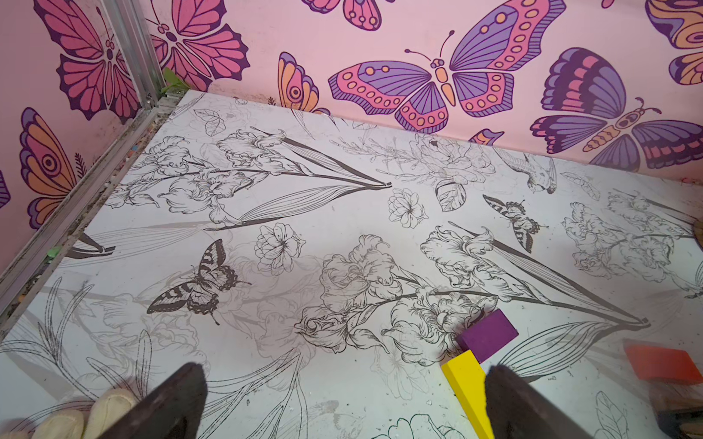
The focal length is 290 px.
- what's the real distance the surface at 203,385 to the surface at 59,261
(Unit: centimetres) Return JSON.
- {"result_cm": 30}
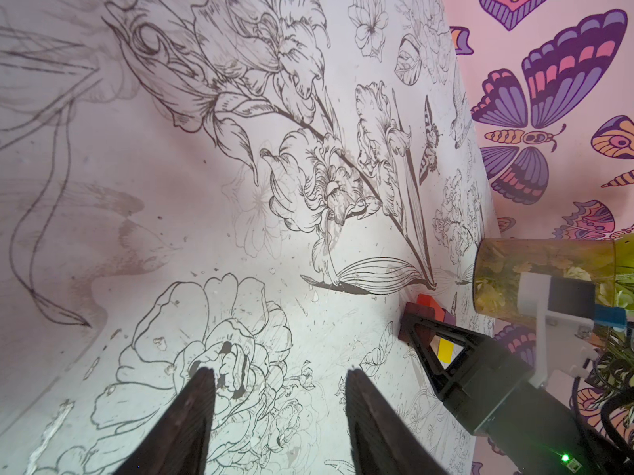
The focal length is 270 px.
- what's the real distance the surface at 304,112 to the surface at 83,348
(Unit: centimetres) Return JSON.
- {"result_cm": 17}
